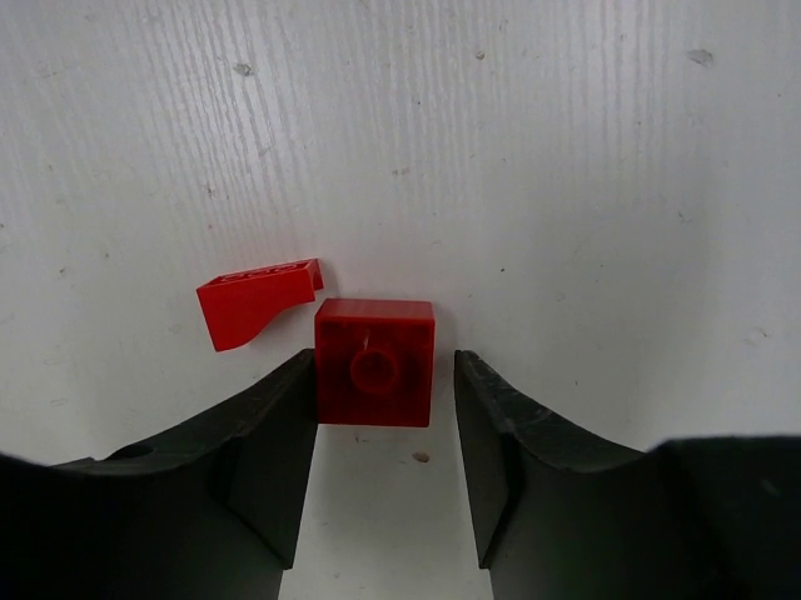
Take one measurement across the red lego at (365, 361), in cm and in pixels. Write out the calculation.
Real size ~ 3.1 cm
Edge pixels: (315, 360), (431, 364)
Apparent size = sqrt((431 - 315)**2 + (364 - 360)**2) = 116 px
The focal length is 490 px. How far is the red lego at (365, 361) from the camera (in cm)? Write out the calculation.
Distance = focal length * real size / apparent size = 490 * 3.1 / 116 = 13.1 cm
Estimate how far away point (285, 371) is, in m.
0.124
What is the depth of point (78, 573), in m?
0.046
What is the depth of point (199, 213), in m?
0.142
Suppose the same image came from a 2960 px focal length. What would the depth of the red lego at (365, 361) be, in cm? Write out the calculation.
Distance = focal length * real size / apparent size = 2960 * 3.1 / 116 = 79.1 cm
